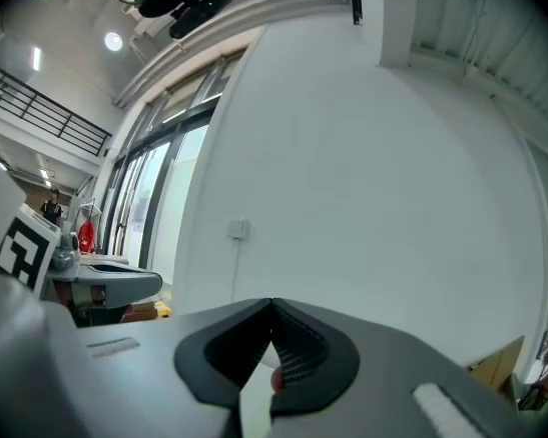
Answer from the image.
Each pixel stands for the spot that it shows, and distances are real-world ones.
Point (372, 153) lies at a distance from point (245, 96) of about 0.90 meters.
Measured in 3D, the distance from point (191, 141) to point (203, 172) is 1.12 meters.
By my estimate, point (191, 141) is 1.53 meters from the camera.
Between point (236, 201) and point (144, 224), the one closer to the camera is point (236, 201).
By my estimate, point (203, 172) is 0.79 meters from the camera.
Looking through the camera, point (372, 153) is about 0.54 meters away.
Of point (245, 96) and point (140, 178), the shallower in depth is point (245, 96).
